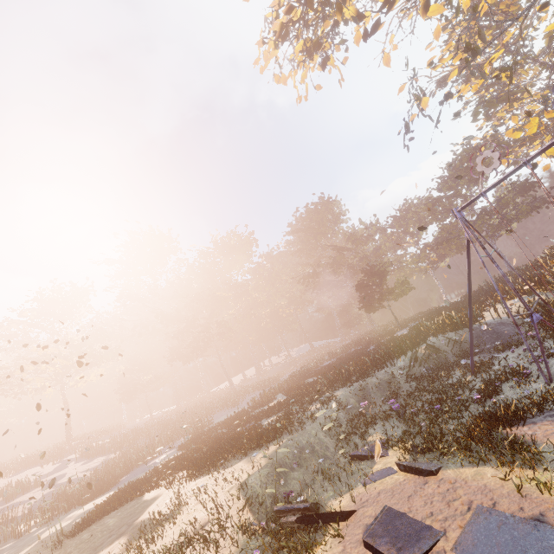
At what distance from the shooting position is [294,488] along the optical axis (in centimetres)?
943

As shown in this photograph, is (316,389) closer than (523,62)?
Yes

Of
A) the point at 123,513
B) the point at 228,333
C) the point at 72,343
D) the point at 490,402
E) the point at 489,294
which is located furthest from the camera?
the point at 228,333

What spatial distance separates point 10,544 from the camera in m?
17.6

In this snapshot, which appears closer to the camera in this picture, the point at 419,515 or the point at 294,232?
the point at 419,515

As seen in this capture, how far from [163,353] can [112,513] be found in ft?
203

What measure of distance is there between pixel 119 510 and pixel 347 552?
1338cm

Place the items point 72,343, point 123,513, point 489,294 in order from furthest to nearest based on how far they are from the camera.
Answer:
1. point 72,343
2. point 489,294
3. point 123,513

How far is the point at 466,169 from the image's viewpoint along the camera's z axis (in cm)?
3744

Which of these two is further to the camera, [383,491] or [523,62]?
[523,62]

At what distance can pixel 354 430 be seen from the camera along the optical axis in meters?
12.2

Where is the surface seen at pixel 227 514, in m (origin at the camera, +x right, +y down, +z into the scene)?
(-1.36, 6.51, 7.59)

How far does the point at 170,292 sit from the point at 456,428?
72016mm

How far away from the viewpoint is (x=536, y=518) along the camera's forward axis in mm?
4539

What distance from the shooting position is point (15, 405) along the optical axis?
253 feet

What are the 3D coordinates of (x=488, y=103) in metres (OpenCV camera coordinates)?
(22.47, -18.42, 29.41)

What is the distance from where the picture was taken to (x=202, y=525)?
812 centimetres

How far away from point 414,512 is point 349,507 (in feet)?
6.02

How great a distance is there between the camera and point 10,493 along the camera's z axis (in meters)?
27.4

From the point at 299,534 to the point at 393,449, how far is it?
3.71 m

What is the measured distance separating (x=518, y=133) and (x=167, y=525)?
2760cm

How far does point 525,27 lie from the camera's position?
29.8 meters

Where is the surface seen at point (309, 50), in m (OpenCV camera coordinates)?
(2.18, -15.19, 18.59)
